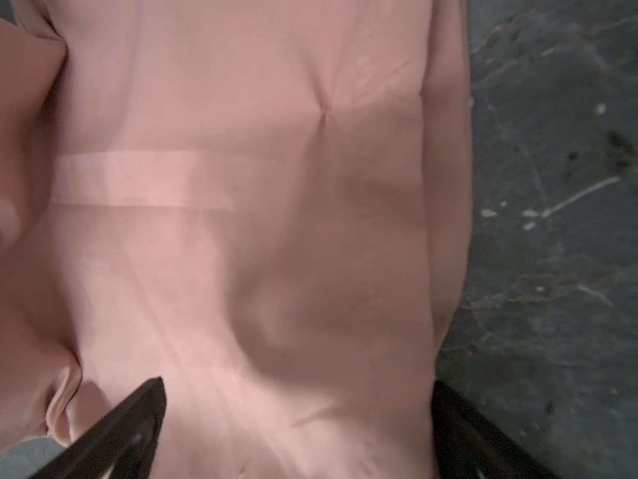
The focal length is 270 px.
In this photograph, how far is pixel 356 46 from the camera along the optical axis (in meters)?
0.087

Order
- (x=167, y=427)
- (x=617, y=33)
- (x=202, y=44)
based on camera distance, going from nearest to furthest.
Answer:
1. (x=617, y=33)
2. (x=202, y=44)
3. (x=167, y=427)

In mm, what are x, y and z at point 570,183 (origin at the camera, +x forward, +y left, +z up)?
(82, -71, 15)

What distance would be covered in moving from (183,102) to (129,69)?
0.131 feet

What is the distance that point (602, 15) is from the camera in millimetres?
77

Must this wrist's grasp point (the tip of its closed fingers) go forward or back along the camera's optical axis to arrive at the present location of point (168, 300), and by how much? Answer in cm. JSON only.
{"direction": "forward", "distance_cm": 2.9}

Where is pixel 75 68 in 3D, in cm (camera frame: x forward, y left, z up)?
(13.8, 13.5, 8.9)

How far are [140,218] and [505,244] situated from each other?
149 millimetres

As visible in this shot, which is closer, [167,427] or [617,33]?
[617,33]

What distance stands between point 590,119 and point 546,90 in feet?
0.044

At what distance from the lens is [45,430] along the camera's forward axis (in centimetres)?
18.3

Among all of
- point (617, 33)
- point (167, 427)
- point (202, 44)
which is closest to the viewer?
point (617, 33)

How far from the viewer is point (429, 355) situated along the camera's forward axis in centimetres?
9.6

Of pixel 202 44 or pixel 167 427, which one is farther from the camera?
pixel 167 427

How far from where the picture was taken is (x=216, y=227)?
0.363 feet

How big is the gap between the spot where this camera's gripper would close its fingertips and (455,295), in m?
0.064

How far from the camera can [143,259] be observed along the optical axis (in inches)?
4.94

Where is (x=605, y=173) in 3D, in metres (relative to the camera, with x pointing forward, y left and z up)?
(0.080, -0.077, 0.017)

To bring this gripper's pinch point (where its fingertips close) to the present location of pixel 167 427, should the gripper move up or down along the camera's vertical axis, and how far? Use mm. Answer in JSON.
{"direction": "down", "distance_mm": 44}

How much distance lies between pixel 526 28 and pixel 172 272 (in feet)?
0.496

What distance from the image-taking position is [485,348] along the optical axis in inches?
3.66

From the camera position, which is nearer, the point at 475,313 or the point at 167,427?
the point at 475,313

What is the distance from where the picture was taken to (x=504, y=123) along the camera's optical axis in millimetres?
86

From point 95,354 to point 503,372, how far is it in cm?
20.9

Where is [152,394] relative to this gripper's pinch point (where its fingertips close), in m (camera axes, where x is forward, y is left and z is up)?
(-0.011, 0.045, 0.003)

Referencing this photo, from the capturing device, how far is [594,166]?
0.264ft

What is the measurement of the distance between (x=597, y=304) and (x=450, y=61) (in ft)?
0.259
